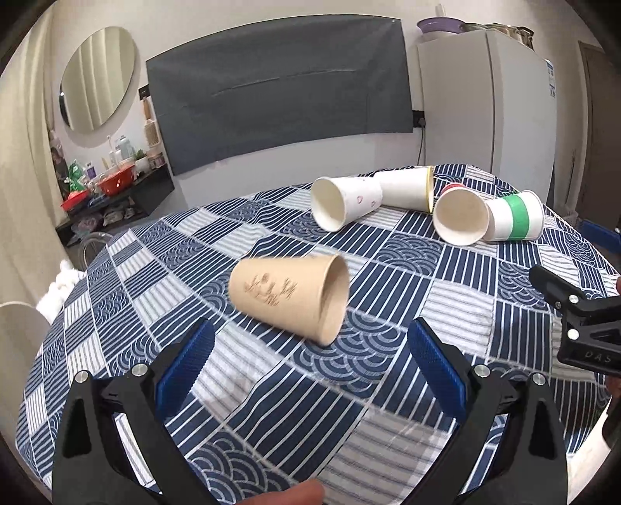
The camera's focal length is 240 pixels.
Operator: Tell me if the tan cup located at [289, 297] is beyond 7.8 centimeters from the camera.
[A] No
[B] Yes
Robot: B
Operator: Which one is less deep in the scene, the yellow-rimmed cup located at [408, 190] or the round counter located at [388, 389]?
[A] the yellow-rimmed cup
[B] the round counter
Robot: B
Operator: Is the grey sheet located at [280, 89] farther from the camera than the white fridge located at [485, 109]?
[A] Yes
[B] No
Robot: A
